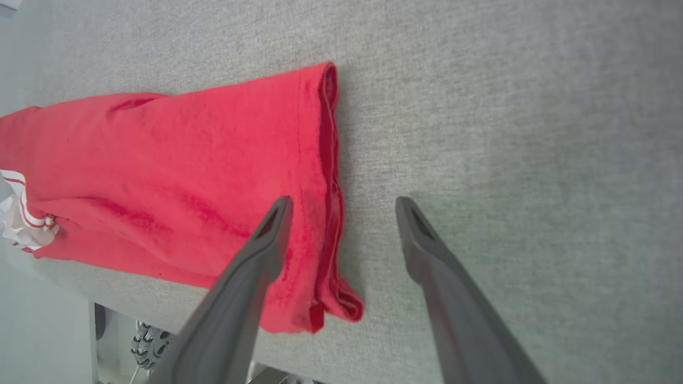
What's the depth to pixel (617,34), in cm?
approximately 8.2 cm

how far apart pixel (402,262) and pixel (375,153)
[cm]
approximately 5.0 cm

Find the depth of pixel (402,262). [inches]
approximately 4.7 in

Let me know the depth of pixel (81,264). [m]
approximately 0.268 m

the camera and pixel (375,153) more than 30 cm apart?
no

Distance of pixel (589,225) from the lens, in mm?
approximately 90 mm

